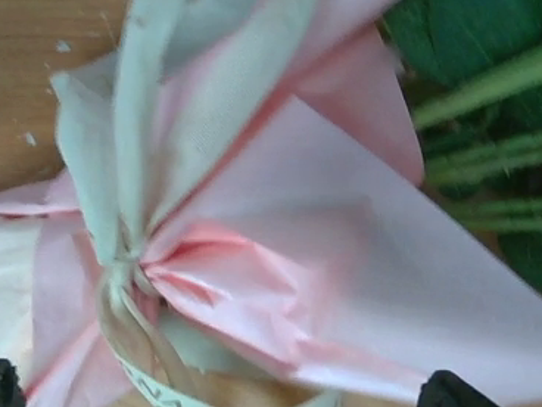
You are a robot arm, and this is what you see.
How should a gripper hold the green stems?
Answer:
Gently, without crushing or bending them.
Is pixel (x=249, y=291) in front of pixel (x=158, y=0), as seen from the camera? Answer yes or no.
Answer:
No.
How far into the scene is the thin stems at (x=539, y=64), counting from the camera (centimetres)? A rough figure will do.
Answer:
18
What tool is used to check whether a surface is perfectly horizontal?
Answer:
A spirit level.
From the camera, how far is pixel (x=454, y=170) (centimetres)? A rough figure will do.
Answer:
19
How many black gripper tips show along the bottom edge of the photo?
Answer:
Two black gripper tips show along the bottom edge.
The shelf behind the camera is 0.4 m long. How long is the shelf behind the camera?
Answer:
The shelf is 0.4 m long.
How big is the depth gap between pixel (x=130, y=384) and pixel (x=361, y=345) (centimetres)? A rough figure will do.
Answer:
3
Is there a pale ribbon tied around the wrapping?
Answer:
Yes, there is.
